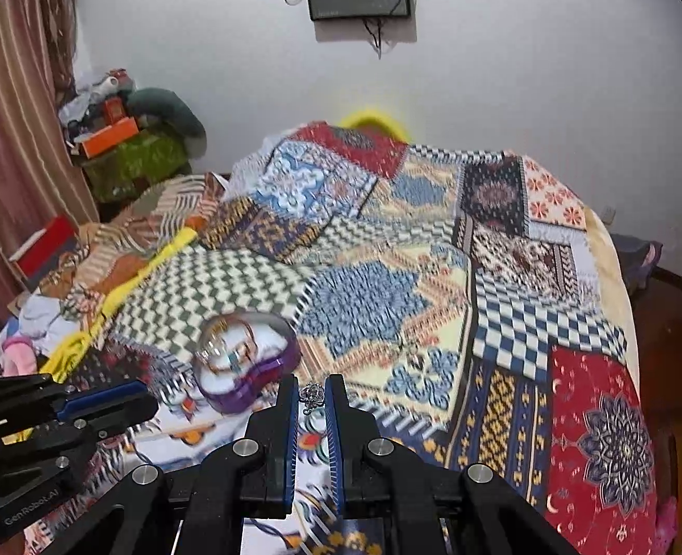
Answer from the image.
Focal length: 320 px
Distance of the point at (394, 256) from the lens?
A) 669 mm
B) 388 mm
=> B
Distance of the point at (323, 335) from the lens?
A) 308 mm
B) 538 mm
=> A
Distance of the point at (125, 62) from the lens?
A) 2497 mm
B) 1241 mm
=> B
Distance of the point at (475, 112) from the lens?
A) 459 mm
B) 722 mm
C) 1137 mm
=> C
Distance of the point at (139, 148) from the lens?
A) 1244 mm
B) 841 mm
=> A
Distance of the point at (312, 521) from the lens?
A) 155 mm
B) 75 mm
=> A
